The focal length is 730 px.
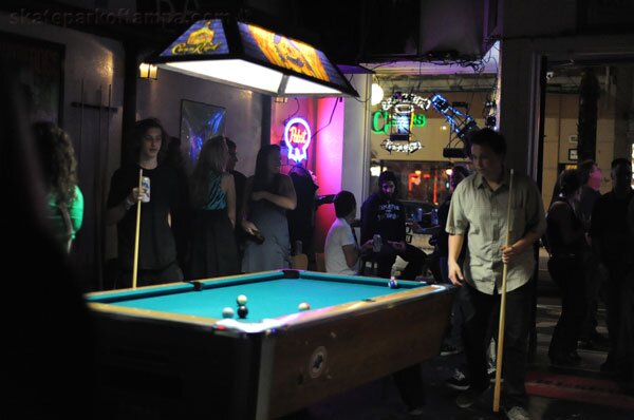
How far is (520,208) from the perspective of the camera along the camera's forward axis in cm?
474

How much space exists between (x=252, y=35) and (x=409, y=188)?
1829 cm

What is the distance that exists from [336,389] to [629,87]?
1420 centimetres

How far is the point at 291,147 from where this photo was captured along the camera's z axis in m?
10.1

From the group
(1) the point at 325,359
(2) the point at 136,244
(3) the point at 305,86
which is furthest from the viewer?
(3) the point at 305,86

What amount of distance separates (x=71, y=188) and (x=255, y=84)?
2.27 meters

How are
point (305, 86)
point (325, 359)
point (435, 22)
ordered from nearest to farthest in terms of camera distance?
1. point (325, 359)
2. point (305, 86)
3. point (435, 22)

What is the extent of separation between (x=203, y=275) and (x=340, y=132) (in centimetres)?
555

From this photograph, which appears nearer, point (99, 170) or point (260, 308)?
point (260, 308)

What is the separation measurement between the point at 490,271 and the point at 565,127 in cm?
1554

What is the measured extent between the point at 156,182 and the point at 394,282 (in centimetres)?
199

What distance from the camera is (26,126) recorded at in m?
0.78

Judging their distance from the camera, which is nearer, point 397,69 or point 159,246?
point 159,246

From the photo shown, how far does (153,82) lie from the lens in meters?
7.22

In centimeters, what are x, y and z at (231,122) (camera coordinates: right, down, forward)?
(-103, -106, 889)

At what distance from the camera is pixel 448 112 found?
1253 cm

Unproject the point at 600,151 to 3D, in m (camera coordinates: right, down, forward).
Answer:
(6.50, -1.34, 16.77)

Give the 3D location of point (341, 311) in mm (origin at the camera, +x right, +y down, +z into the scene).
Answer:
(112, 461, 3309)

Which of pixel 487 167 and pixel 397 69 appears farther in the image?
pixel 397 69

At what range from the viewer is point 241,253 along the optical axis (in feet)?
22.6

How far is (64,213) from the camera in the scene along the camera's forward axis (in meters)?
3.33

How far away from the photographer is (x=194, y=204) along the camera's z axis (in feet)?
19.3

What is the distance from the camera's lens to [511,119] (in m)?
5.82
